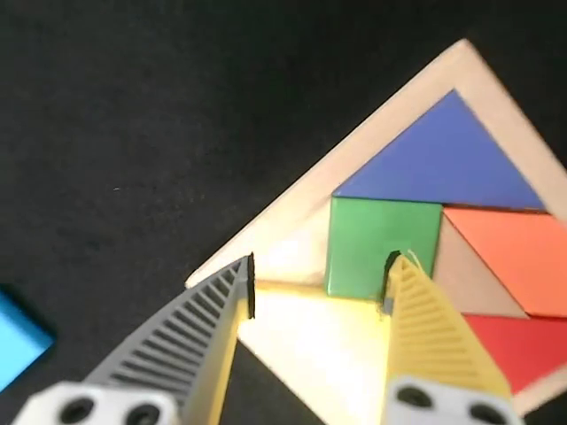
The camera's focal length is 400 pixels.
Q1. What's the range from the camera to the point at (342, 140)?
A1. 13.1 cm

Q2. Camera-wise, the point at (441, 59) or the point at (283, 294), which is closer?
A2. the point at (441, 59)

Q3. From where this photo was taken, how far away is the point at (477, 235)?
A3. 13.2 cm

